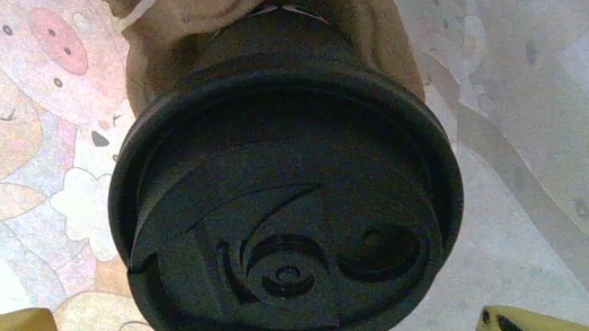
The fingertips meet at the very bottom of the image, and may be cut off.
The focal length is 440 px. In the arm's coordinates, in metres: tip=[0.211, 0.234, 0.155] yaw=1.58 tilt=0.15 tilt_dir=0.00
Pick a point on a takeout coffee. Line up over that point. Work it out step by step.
Takeout coffee: at (287, 218)
Where the gripper would land: (265, 296)
Error right in the image ≈ 0.005 m
Error up in the image ≈ 0.022 m
Image right, in the arm's axes = (cos(yaw), sin(yaw)) = (cos(1.58), sin(1.58)) = (-0.009, 1.000)
Image up, in the arm's axes = (-sin(yaw), cos(yaw)) = (-1.000, -0.009)
Move = error right × image right + error up × image up = 0.005 × (-0.009, 1.000) + 0.022 × (-1.000, -0.009) = (-0.022, 0.005) m
Target = tip + move = (0.211, 0.234) + (-0.022, 0.005) = (0.189, 0.239) m
Distance to move = √((-0.022)² + 0.005²) = 0.023 m
Lined up already (within 0.02 m)? 0.023 ≥ 0.02, so no
